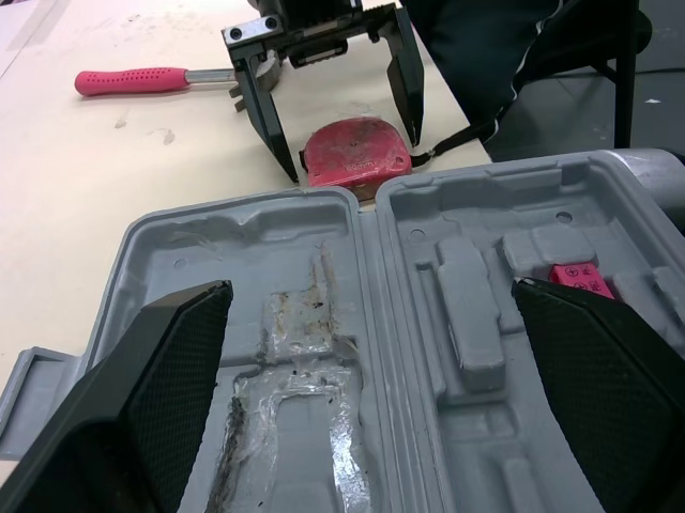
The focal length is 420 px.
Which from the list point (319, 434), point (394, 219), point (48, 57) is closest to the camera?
point (319, 434)

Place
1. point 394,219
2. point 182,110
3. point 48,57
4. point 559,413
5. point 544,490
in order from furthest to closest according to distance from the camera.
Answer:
point 48,57 → point 182,110 → point 394,219 → point 544,490 → point 559,413

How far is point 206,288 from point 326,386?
90 mm

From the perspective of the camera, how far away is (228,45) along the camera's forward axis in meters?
0.22

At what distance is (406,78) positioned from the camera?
233 mm

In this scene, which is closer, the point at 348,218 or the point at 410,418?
the point at 410,418

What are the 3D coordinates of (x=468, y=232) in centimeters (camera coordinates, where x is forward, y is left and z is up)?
(20.1, -6.4, 1.3)

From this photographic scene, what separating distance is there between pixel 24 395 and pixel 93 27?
48.9cm

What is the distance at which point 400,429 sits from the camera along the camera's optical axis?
14.4 cm

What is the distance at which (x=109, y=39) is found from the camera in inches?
18.22

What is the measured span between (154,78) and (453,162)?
0.885 feet

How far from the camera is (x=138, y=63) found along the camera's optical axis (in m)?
0.41

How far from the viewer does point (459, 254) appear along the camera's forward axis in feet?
0.61

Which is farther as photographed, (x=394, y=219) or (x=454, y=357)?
(x=394, y=219)

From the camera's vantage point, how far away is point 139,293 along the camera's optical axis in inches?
8.29

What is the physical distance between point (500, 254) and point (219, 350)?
0.14 m

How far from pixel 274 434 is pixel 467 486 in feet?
0.23

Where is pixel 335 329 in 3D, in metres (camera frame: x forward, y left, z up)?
(0.178, 0.000, -0.030)

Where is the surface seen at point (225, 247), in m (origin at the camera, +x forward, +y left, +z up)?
(0.223, 0.058, 0.006)

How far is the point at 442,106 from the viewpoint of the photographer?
28.3 cm

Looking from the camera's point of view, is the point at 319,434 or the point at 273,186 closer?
the point at 319,434

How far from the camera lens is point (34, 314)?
8.89 inches

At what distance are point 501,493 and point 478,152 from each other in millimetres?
183
